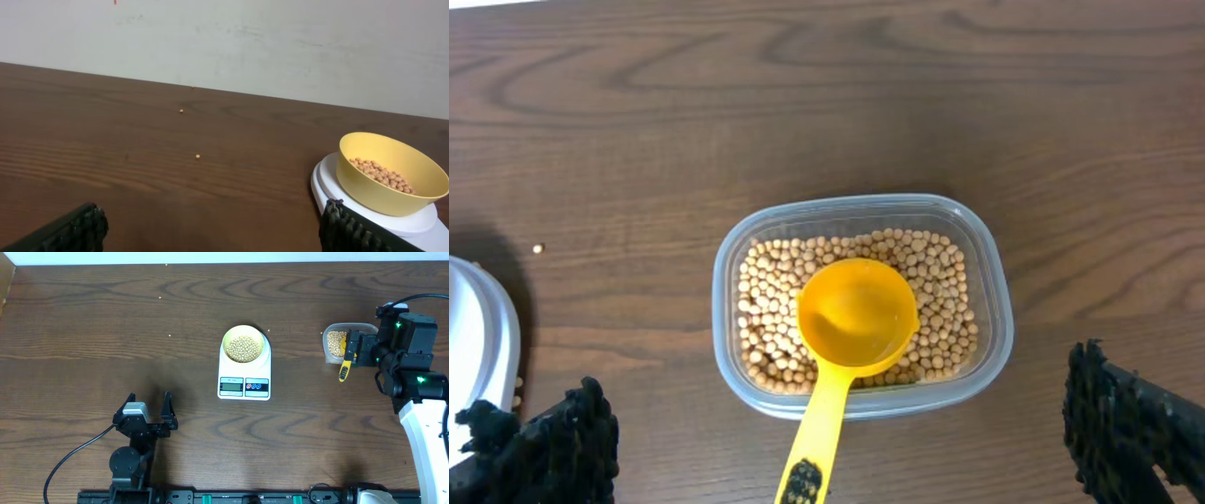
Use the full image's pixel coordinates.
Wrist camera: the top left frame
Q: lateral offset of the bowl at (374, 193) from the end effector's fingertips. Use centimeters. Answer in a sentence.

The left-right offset of the bowl at (374, 193) with respect to the end effector is 17.2 cm to the right.

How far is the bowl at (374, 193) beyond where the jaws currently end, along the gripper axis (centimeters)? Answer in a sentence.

The approach depth from the fingertips to the bowl at (374, 193) is about 13.9 cm.

